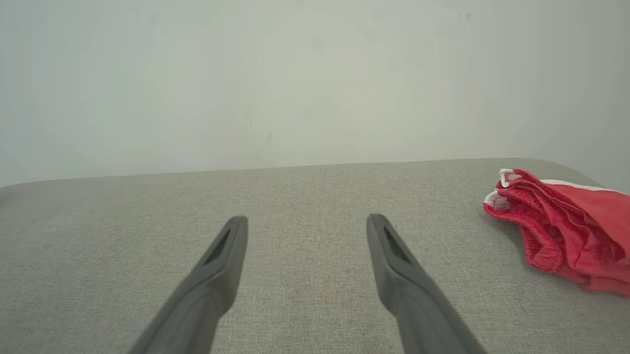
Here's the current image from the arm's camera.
The point at x=606, y=58 sits 54.5 centimeters from the camera.
Between the point at x=627, y=178 and the point at x=606, y=58, the distance is 28.2 centimeters.
Along the camera's viewing axis, the point at x=627, y=178 is 62.4 centimeters out.
The camera is separated from the point at x=162, y=256 by 27.4 centimeters.
